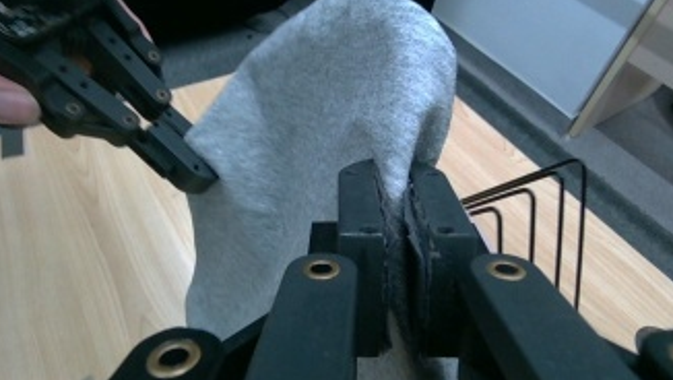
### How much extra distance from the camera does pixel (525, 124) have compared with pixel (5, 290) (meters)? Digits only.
1.14

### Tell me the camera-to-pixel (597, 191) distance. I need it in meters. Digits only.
1.36

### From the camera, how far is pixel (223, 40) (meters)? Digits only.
1.59

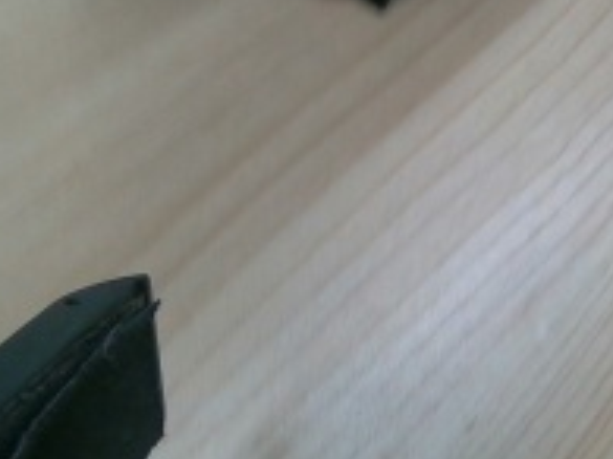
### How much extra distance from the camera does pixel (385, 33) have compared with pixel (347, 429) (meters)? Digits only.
0.05

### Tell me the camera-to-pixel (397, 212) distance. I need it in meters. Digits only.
0.16

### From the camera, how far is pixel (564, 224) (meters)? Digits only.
0.15

